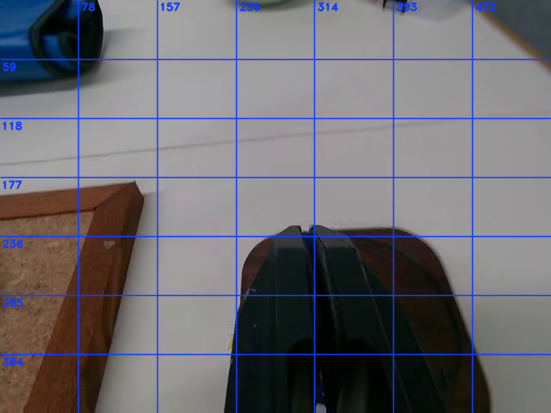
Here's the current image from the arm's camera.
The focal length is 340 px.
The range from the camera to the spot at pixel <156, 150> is 9.1 in.
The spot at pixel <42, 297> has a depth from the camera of 5.9 in.
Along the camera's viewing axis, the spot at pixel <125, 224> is 6.8 in out.
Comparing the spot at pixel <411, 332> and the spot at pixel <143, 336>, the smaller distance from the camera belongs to the spot at pixel <411, 332>.
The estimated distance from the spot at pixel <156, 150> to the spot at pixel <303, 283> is 7.5 in.
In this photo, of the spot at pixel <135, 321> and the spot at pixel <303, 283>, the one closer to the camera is the spot at pixel <303, 283>.
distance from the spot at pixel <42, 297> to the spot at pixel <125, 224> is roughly 1.9 in
